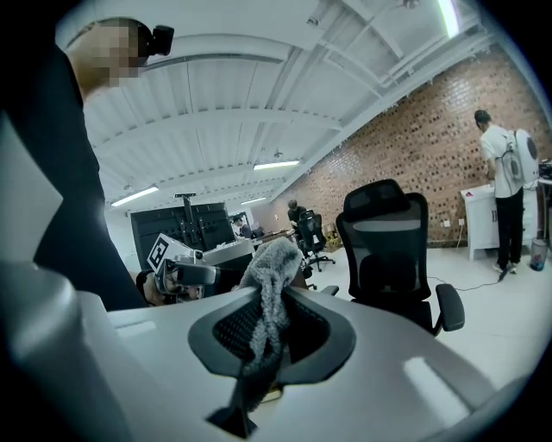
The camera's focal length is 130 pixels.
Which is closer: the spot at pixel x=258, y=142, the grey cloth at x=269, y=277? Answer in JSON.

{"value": "grey cloth at x=269, y=277"}

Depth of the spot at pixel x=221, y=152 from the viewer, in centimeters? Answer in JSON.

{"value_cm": 239.5}

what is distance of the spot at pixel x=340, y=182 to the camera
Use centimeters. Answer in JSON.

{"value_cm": 286.2}

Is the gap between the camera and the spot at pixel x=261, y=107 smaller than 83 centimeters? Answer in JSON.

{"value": false}

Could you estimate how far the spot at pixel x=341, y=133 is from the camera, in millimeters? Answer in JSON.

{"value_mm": 2387}

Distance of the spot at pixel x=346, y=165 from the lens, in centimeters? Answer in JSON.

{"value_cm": 259.7}

